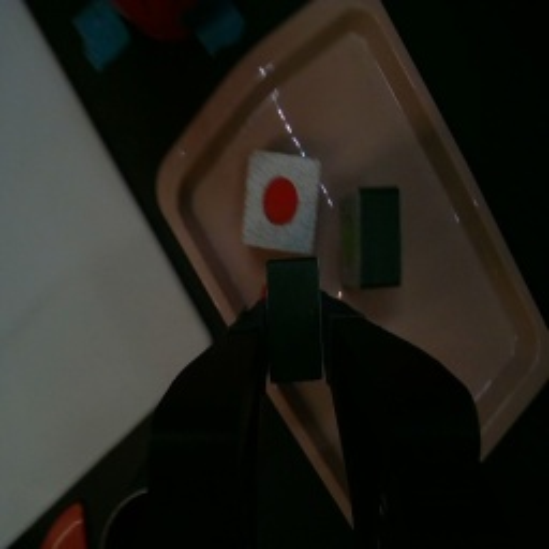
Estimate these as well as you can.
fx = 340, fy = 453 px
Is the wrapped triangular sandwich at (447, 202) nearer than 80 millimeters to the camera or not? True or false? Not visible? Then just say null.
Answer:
null
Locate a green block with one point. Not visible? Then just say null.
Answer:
(376, 232)
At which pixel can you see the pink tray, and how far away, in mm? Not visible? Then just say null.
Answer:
(440, 301), 203 millimeters
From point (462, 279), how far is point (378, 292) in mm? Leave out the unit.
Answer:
52
